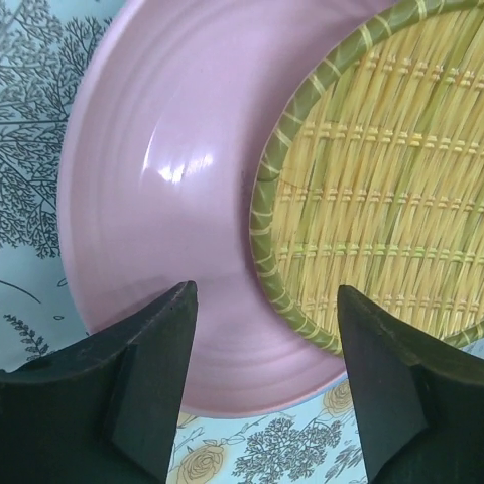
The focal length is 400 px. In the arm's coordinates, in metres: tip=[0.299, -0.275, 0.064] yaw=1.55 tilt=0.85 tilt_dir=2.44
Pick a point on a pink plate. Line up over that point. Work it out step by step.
Pink plate: pixel (191, 81)
Where the gripper would land: (228, 273)
Gap right in the image ≈ -0.020 m
Gap up in the image ≈ 0.075 m
Image right, in the arm's axes = (cos(yaw), sin(yaw)) = (cos(1.55), sin(1.55)) = (0.021, 1.000)
Image up, in the arm's axes = (-sin(yaw), cos(yaw)) = (-1.000, 0.021)
Move = gap right × image right + gap up × image up = -0.020 × (0.021, 1.000) + 0.075 × (-1.000, 0.021) = (-0.075, -0.018) m
New position = tip + move = (0.299, -0.275) + (-0.075, -0.018) = (0.224, -0.293) m
Distance to move = √((-0.075)² + (-0.018)²) = 0.077 m
Already lined up (within 0.02 m)? 0.077 ≥ 0.02, so no
